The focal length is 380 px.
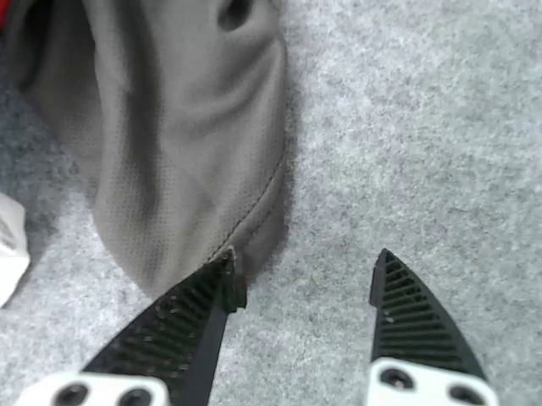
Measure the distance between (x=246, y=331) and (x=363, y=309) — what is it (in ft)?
0.137

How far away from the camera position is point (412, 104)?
0.127 m

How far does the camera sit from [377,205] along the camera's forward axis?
0.130m

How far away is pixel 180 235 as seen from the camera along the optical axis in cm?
13.0

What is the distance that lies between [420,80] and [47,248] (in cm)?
14.0

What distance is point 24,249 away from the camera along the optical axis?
0.132m

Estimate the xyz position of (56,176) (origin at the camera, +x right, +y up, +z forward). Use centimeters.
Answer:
(-7.2, 0.8, 13.5)

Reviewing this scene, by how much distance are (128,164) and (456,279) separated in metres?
0.116

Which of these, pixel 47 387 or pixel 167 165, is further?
pixel 167 165

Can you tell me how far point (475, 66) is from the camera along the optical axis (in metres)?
0.126

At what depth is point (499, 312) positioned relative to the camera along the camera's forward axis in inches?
5.18

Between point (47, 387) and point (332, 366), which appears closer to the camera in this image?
point (47, 387)

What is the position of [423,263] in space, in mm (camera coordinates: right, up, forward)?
(55, -22, 131)

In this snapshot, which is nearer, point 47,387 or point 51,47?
point 47,387

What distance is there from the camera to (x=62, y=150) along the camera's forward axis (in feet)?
0.440

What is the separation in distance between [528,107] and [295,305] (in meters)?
0.101

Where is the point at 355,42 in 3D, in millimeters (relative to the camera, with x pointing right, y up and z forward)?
(31, 51, 127)

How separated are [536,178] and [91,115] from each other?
151mm

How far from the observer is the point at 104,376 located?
0.075 meters

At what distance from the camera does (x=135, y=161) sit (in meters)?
0.125

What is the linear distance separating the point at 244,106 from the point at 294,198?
3.5 centimetres
